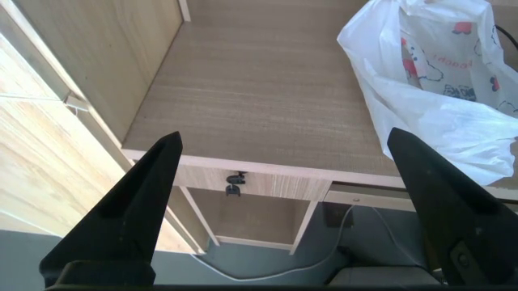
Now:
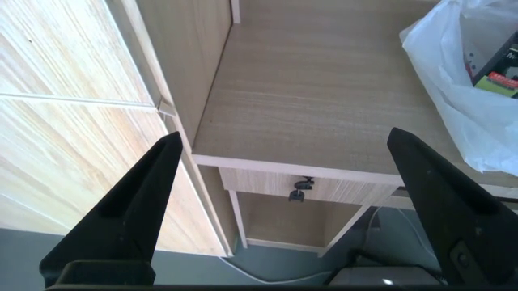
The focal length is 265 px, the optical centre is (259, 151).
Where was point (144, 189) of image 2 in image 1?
on the gripper
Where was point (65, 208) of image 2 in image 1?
[20, 204]
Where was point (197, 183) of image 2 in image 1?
hidden
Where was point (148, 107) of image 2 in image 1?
[55, 101]
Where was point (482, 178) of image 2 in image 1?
hidden
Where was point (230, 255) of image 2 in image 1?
[201, 252]
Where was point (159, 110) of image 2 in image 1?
[67, 104]
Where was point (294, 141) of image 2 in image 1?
[223, 135]
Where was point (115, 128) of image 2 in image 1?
[33, 123]
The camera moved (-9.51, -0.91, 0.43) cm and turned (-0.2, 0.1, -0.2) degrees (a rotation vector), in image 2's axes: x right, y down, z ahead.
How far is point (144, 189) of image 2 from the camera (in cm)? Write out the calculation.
Same point in image 1: it moves with the camera, so can't triangulate
Estimated depth ≈ 9.1 cm
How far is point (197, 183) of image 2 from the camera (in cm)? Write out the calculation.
Same point in image 1: hidden, so can't triangulate
Estimated depth ≈ 39.7 cm
